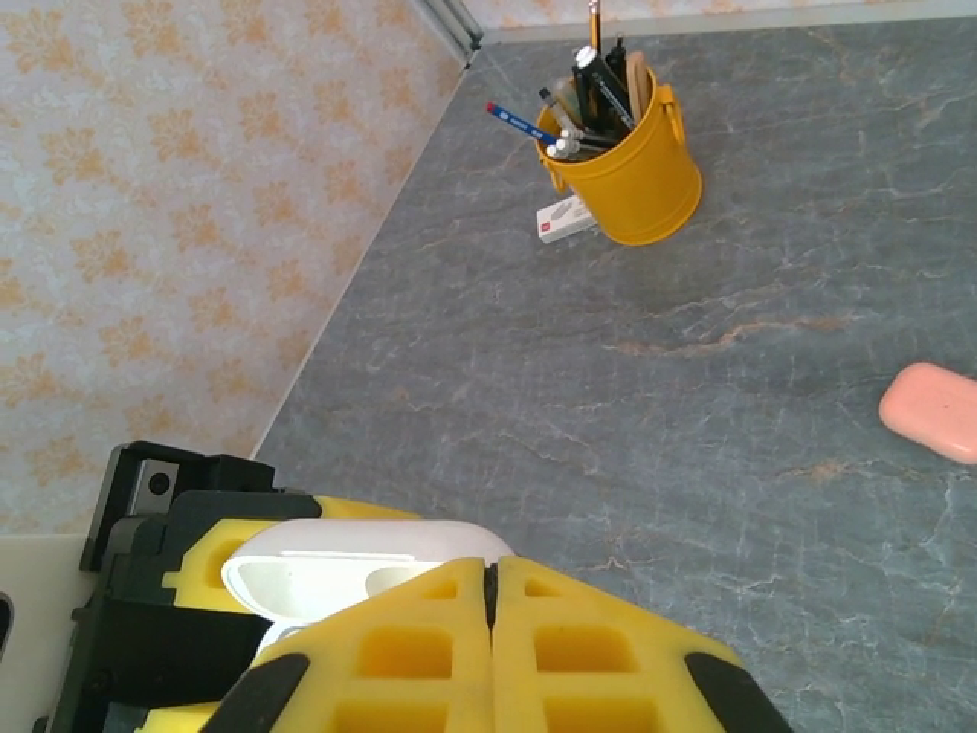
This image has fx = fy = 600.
The TCP must translate sideways to align with the yellow pen cup at (x=626, y=168), by 9.3 cm to the right.
Measured from the fingertips, the closed salmon-pink case at (x=931, y=413) is 34.2 cm away.
In the pointing direction, the distance still to close between the jaws and the yellow pen cup at (x=626, y=168) is 37.3 cm.
